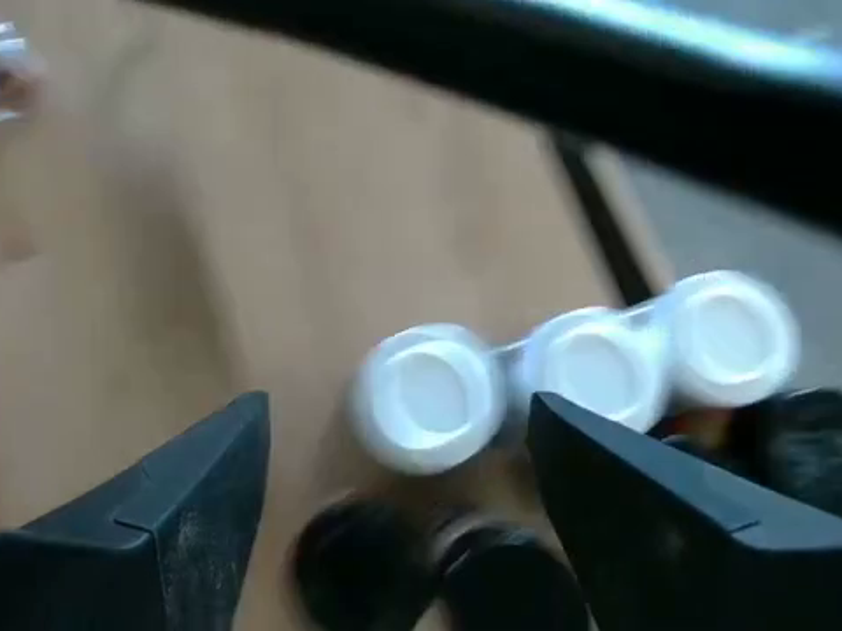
**If the camera were level and pointing due south, would the white-lidded jar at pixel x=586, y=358 be toward the west or east?
1) east
2) west**
2)

**If the white lid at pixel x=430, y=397 and the white-lidded jar were accidentally swapped, on which side of the white lid would the white-lidded jar then be, left or right?
1) right
2) left**
2)

